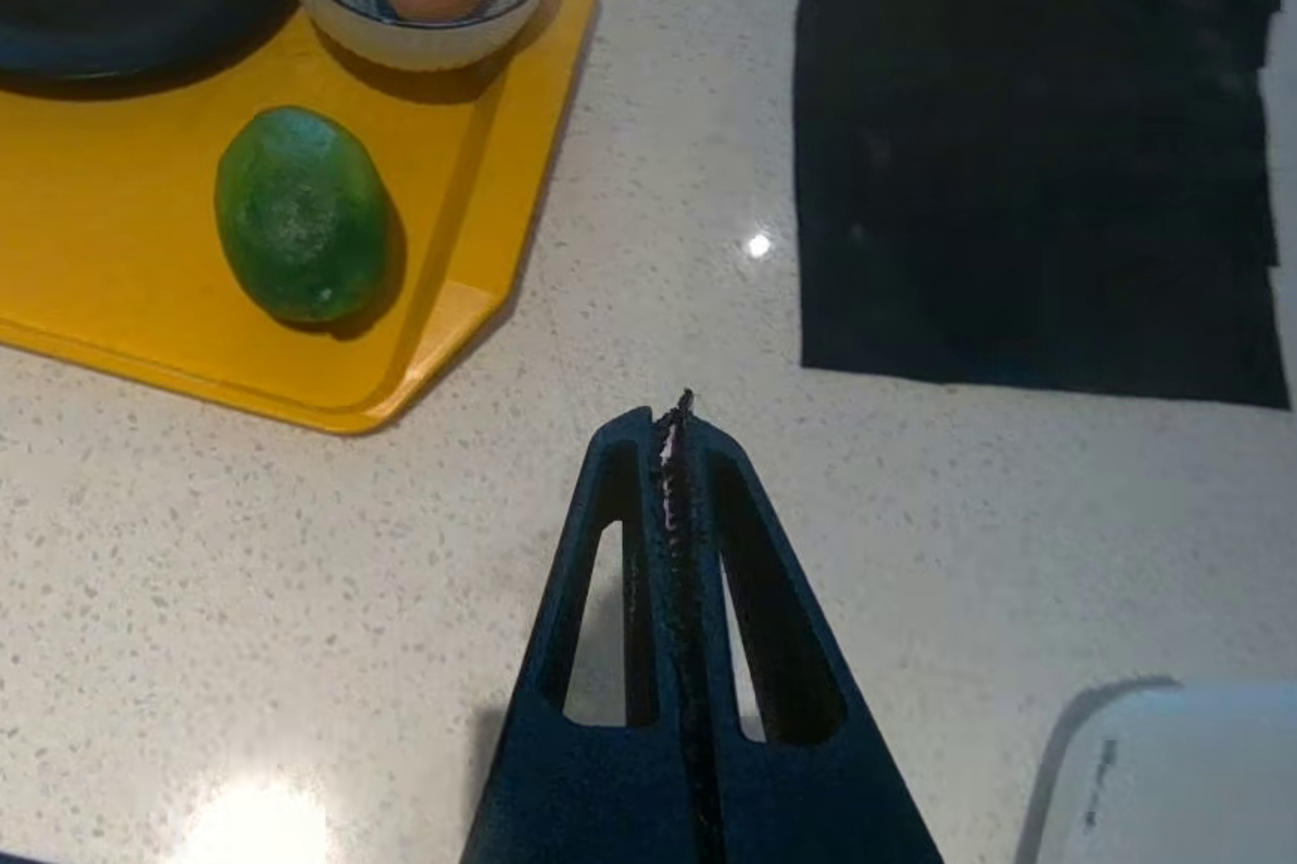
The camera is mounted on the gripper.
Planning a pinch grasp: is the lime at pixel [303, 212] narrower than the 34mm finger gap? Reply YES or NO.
NO
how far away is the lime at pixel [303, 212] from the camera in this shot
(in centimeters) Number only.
33.4
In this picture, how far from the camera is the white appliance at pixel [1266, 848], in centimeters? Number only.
26.3
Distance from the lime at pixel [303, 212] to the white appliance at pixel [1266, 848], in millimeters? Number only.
353
